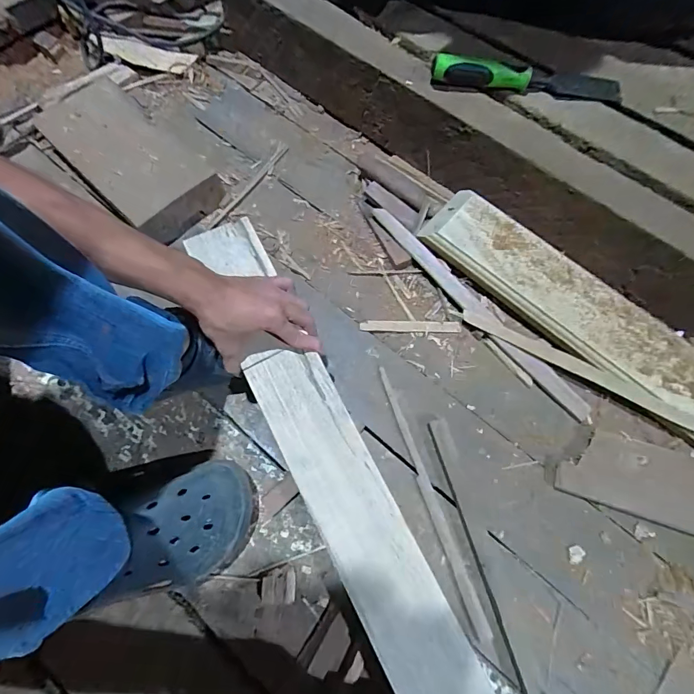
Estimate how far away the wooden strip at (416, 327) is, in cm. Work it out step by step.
Endpoints: (359, 326), (461, 327)
Real size ≈ 14.3 cm
Size in the image = sqrt((461 - 359)^2 + (327 - 326)^2) = 102 px
Focal length ≈ 390 px
Distance from the camera = focal length * real size / size in the image = 390 * 14.3 / 102 = 54.7 cm
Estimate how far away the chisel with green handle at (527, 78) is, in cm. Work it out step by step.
Endpoints: (430, 69), (620, 88)
Real size ≈ 25.3 cm
Size in the image = sqrt((620 - 430)^2 + (88 - 69)^2) = 191 px
Distance from the camera = focal length * real size / size in the image = 390 * 25.3 / 191 = 51.7 cm
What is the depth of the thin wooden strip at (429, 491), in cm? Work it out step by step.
Endpoints: (380, 367), (488, 646)
Real size ≈ 36.4 cm
Size in the image = sqrt((488 - 380)^2 + (646 - 367)^2) = 299 px
Distance from the camera = focal length * real size / size in the image = 390 * 36.4 / 299 = 47.5 cm
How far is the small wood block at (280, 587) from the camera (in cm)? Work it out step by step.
Endpoints: (278, 567), (278, 605)
Real size ≈ 4.3 cm
Size in the image = 605 - 567 = 38 px
Distance from the camera = focal length * real size / size in the image = 390 * 4.3 / 38 = 44.1 cm
